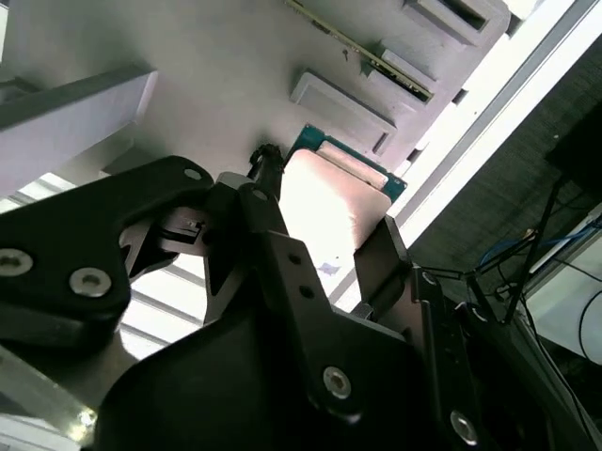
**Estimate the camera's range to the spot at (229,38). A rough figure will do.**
roughly 19 cm

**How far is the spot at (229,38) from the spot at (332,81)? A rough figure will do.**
roughly 6 cm

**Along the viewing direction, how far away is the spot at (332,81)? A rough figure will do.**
roughly 20 cm

